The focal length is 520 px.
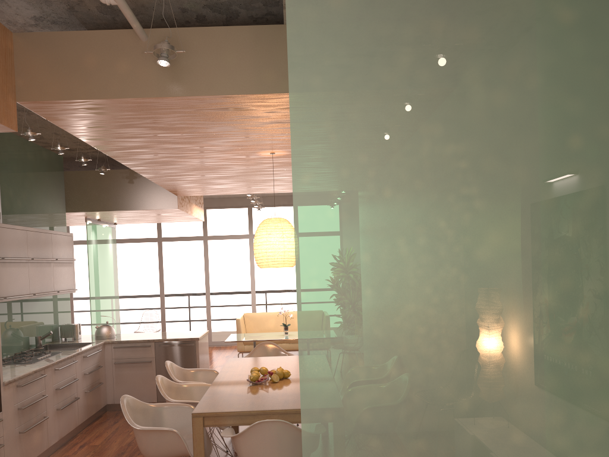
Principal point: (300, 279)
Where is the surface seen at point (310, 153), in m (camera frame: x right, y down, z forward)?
(0.04, -0.49, 2.06)

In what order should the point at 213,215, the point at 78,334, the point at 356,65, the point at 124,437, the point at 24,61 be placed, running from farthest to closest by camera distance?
the point at 213,215, the point at 78,334, the point at 124,437, the point at 24,61, the point at 356,65

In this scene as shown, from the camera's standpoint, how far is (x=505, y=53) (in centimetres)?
205

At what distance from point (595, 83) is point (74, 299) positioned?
1157 cm

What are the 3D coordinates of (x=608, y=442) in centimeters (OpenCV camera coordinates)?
(123, 65, 210)

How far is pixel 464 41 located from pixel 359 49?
1.35ft

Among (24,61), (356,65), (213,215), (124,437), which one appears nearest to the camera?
(356,65)

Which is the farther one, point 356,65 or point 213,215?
point 213,215

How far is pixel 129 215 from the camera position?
7930mm

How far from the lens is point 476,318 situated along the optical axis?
208 centimetres

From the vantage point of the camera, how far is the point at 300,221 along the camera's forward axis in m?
2.06

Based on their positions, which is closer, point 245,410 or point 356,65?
point 356,65

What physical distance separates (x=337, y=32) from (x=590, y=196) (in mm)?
1188

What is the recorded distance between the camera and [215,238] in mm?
11741

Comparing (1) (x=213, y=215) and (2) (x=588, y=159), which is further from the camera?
(1) (x=213, y=215)

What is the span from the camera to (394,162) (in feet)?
6.77

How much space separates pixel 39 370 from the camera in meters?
4.95

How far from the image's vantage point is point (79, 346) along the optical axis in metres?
6.57

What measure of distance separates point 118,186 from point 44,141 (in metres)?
1.14

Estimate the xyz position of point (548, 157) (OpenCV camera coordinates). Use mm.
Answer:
(976, -481, 2070)

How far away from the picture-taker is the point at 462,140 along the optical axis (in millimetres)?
2063

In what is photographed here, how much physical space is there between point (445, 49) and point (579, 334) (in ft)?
4.09

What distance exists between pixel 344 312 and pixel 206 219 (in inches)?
394
